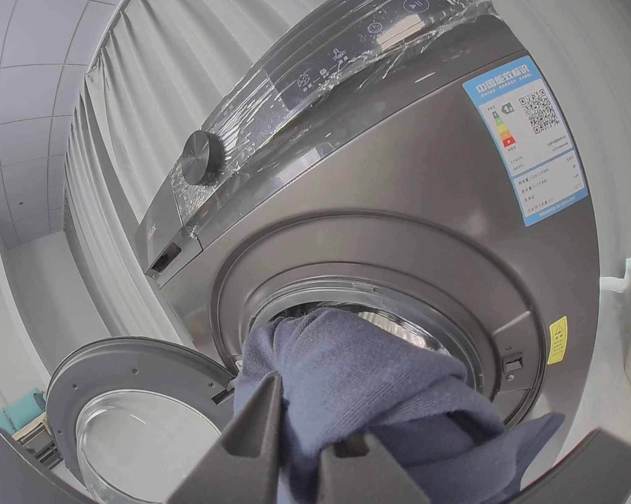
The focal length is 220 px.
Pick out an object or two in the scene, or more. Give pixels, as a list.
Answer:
- blue garment (367,381)

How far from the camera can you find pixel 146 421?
234 millimetres

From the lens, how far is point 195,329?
0.355 metres

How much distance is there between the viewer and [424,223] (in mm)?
160

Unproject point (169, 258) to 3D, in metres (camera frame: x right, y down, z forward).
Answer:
(-0.237, 0.009, 0.308)

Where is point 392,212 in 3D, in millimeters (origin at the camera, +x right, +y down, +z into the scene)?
(60, -31, 165)

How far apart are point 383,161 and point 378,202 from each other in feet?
0.102

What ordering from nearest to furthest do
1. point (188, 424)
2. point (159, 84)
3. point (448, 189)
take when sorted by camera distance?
point (448, 189)
point (188, 424)
point (159, 84)

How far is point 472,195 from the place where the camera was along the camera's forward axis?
0.137 metres

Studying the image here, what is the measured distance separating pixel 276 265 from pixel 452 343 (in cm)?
19.5

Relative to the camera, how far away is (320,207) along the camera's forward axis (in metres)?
0.184

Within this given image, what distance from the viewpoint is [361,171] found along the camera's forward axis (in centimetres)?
16.1

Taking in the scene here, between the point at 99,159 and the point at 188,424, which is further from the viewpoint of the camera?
the point at 99,159

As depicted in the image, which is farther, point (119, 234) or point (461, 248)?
point (119, 234)

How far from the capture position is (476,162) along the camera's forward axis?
5.07 inches

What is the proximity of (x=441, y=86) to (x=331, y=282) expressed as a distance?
7.29 inches

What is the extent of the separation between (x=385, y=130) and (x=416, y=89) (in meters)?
0.037

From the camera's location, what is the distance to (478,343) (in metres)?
0.174
